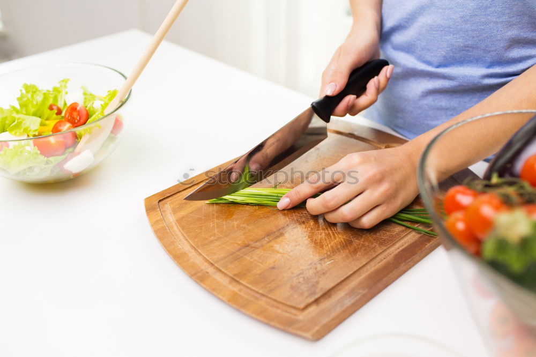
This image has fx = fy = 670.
The kitchen knife at pixel x=285, y=141 measures 4.3 cm across.
The wooden cutting board at pixel x=287, y=246 measures 31.5 cm across.
The distance from the camera to the red tomato at pixel x=484, y=213 is 51.9 cm.
